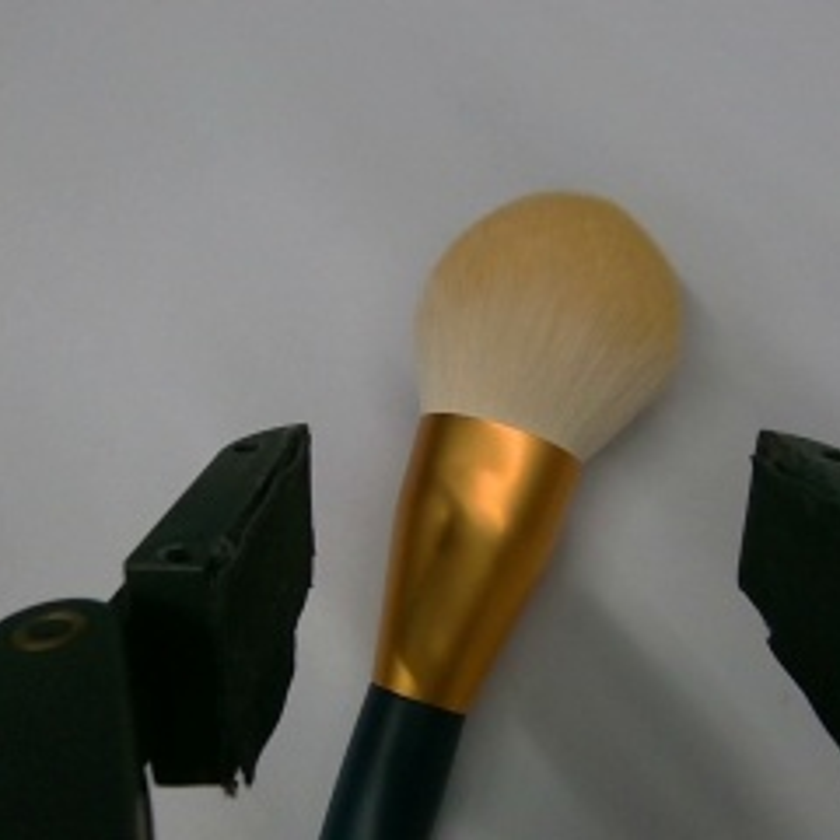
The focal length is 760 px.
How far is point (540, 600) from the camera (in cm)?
14.0
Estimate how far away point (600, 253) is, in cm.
13.1
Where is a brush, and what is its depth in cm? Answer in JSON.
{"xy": [551, 309], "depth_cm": 12.8}
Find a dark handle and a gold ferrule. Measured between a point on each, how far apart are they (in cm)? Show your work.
Dark handle: at (407, 736), depth ≈ 11.9 cm
Gold ferrule: at (488, 481), depth ≈ 12.7 cm
Difference across the image ≈ 4.1 cm
Depth difference = 12.7 - 11.9 = 0.8 cm
Straight-line distance = √(difference across the image² + depth difference²) = √(4.1² + 0.8²) = 4.2 cm
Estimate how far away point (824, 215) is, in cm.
16.5
